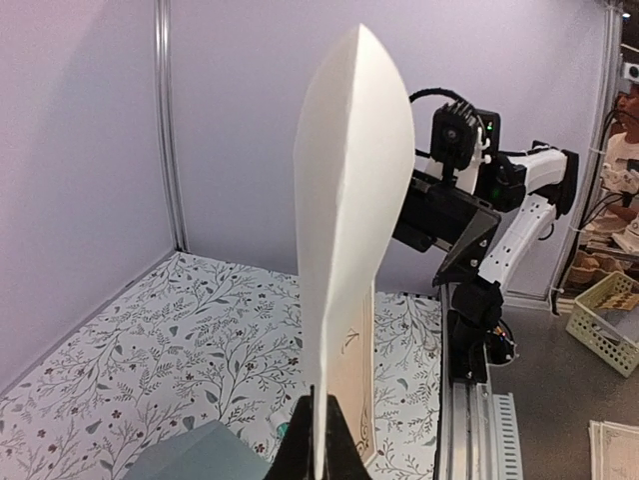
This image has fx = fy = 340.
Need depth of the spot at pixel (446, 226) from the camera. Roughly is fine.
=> about 30 cm
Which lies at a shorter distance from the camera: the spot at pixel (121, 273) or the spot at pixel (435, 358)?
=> the spot at pixel (435, 358)
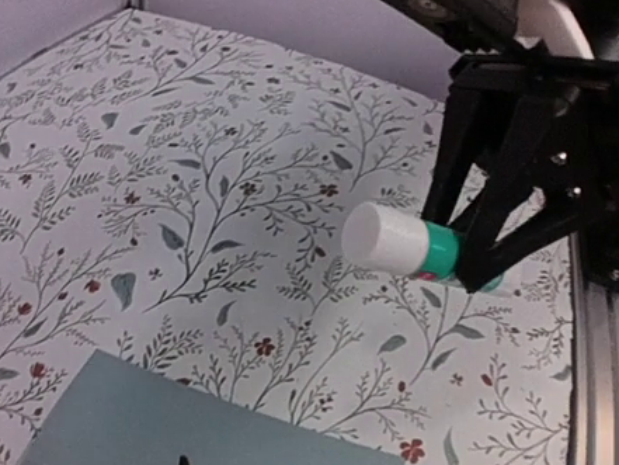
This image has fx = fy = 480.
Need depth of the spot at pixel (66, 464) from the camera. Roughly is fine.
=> about 24 cm
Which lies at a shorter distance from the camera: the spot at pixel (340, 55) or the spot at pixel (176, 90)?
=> the spot at pixel (176, 90)
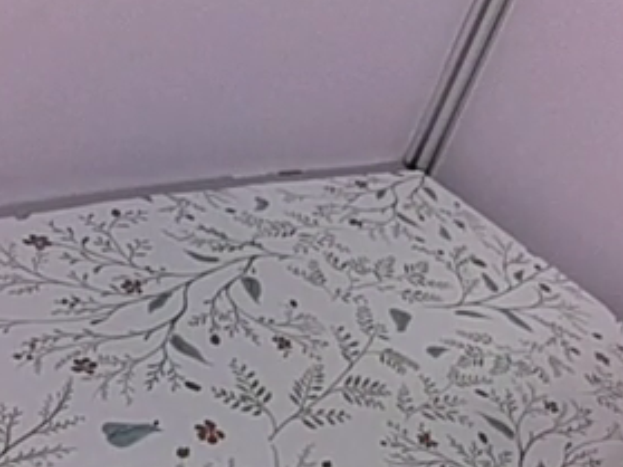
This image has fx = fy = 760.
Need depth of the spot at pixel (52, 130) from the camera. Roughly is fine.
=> about 54 cm
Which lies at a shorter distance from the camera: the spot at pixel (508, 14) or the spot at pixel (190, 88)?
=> the spot at pixel (190, 88)
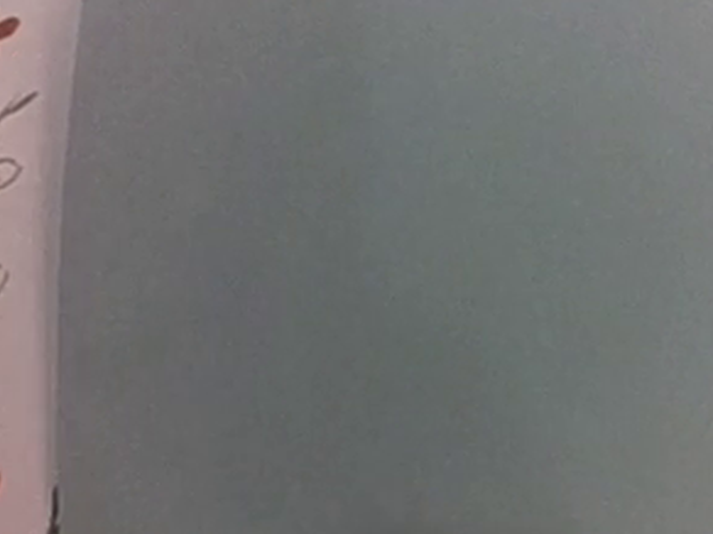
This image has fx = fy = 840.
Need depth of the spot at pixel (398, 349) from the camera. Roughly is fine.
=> about 11 cm
